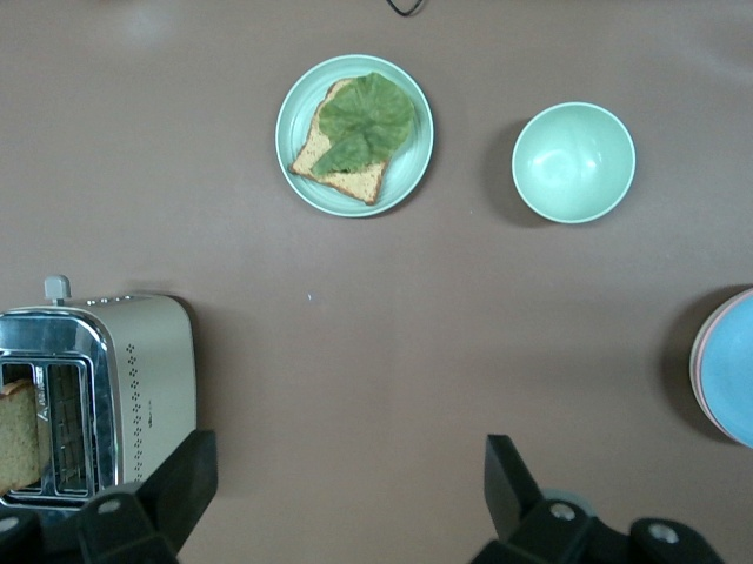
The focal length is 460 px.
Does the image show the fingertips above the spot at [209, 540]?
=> yes
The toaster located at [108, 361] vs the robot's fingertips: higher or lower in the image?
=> higher
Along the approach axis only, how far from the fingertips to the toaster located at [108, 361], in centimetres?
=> 29.2
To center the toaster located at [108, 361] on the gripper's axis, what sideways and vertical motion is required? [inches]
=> left 10.5, down 1.5
